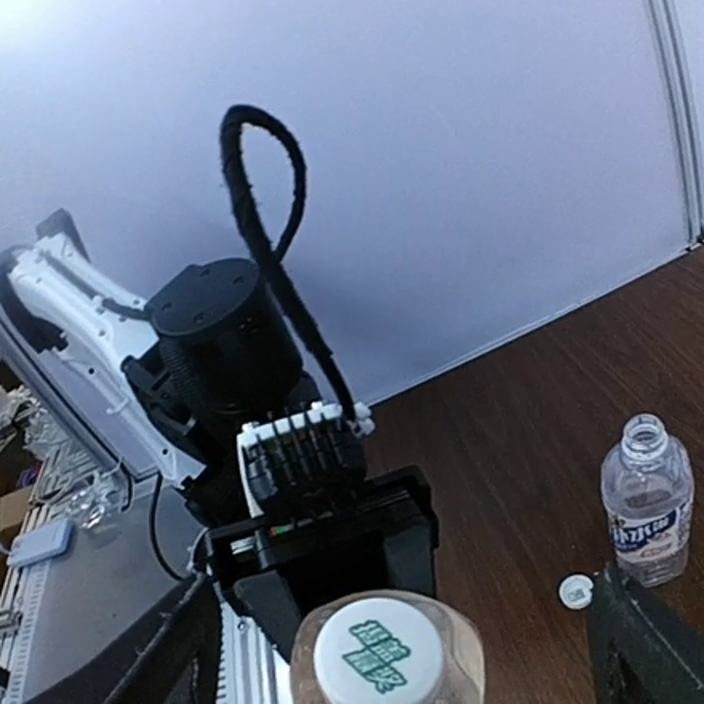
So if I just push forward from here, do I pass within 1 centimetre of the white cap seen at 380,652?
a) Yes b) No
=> b
